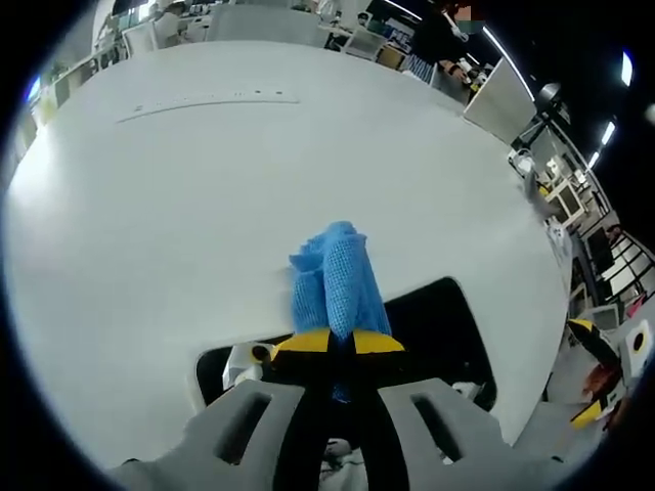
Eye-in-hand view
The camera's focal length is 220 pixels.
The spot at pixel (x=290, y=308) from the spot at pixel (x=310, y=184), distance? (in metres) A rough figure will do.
0.12 m
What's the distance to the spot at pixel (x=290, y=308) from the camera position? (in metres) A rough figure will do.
0.13 m
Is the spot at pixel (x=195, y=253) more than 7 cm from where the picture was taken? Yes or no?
yes
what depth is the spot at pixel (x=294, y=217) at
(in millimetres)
172 mm
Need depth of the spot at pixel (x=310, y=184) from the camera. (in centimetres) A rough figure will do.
20 cm
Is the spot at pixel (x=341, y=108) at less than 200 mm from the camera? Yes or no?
no
